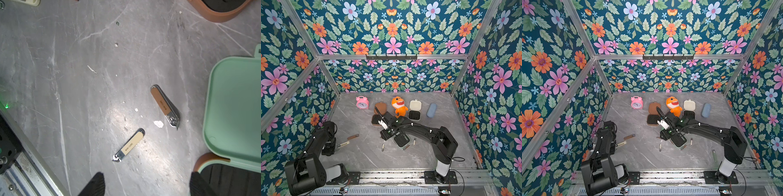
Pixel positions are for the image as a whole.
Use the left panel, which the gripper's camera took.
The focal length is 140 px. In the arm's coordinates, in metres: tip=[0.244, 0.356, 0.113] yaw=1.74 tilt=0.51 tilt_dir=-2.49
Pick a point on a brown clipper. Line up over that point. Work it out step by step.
Brown clipper: at (165, 106)
Where the gripper would land: (159, 139)
Gap right in the picture ≈ 0.008 m
Gap up in the picture ≈ 0.042 m
Picture right, in the arm's axes = (cos(yaw), sin(yaw)) = (cos(1.74), sin(1.74)) = (-0.168, 0.986)
Picture up, in the arm's axes = (-sin(yaw), cos(yaw)) = (-0.986, -0.168)
Move = gap right × picture right + gap up × picture up = 0.008 × (-0.168, 0.986) + 0.042 × (-0.986, -0.168) = (-0.043, 0.001) m
New position = tip + move = (0.244, 0.356) + (-0.043, 0.001) = (0.201, 0.357) m
Length of the move = √((-0.043)² + 0.001²) = 0.043 m
Lined up to begin with (within 0.02 m)? 0.043 ≥ 0.02, so no
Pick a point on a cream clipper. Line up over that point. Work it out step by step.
Cream clipper: at (129, 144)
Where the gripper would land: (159, 139)
Gap right in the picture ≈ -0.040 m
Gap up in the picture ≈ -0.008 m
Picture right, in the arm's axes = (cos(yaw), sin(yaw)) = (cos(1.74), sin(1.74)) = (-0.168, 0.986)
Picture up, in the arm's axes = (-sin(yaw), cos(yaw)) = (-0.986, -0.168)
Move = gap right × picture right + gap up × picture up = -0.040 × (-0.168, 0.986) + (-0.008) × (-0.986, -0.168) = (0.015, -0.038) m
New position = tip + move = (0.244, 0.356) + (0.015, -0.038) = (0.259, 0.318) m
Length of the move = √(0.015² + (-0.038)²) = 0.041 m
Lined up to begin with (within 0.02 m)? 0.041 ≥ 0.02, so no
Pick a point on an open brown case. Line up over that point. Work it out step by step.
Open brown case: at (217, 16)
Where the gripper would land: (159, 139)
Gap right in the picture ≈ 0.064 m
Gap up in the picture ≈ 0.135 m
Picture right, in the arm's axes = (cos(yaw), sin(yaw)) = (cos(1.74), sin(1.74)) = (-0.168, 0.986)
Picture up, in the arm's axes = (-sin(yaw), cos(yaw)) = (-0.986, -0.168)
Move = gap right × picture right + gap up × picture up = 0.064 × (-0.168, 0.986) + 0.135 × (-0.986, -0.168) = (-0.144, 0.040) m
New position = tip + move = (0.244, 0.356) + (-0.144, 0.040) = (0.100, 0.396) m
Length of the move = √((-0.144)² + 0.040²) = 0.149 m
Lined up to begin with (within 0.02 m)? 0.149 ≥ 0.02, so no
